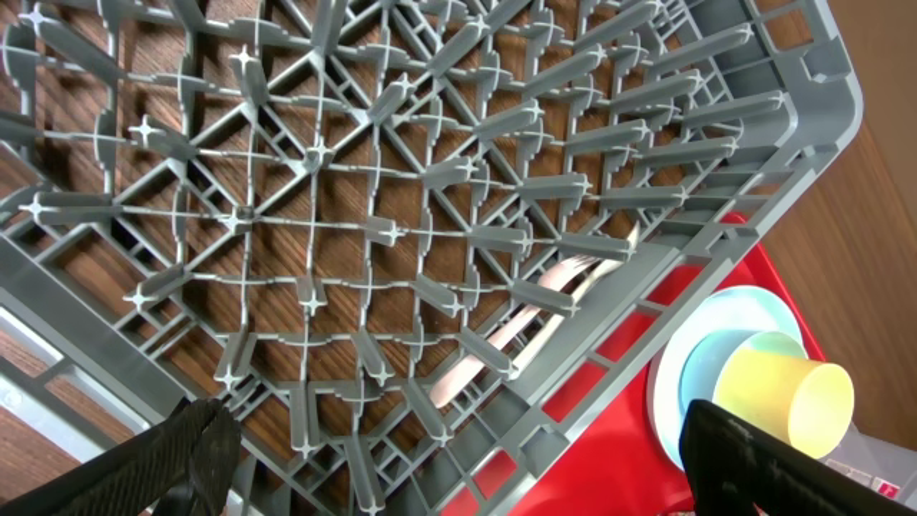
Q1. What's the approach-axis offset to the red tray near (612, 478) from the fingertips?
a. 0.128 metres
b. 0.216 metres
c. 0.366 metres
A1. b

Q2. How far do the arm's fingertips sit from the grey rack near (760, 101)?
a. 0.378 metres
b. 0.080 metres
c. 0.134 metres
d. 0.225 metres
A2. a

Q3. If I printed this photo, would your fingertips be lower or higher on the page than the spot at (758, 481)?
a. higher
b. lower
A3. a

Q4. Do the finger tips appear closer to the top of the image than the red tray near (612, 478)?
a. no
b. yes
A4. b

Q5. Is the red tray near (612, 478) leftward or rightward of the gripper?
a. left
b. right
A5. b

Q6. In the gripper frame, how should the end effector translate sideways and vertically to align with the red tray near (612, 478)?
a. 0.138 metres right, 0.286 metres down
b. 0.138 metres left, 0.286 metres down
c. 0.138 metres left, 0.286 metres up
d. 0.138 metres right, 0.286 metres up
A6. a

